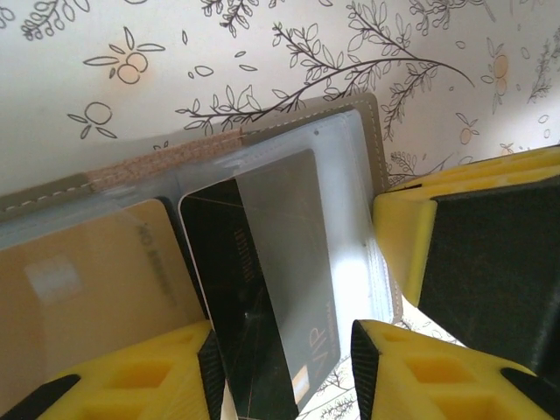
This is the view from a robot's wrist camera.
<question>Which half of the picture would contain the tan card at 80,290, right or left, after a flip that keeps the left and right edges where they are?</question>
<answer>left</answer>
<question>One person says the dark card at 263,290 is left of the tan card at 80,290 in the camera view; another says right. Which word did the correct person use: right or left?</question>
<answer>right</answer>
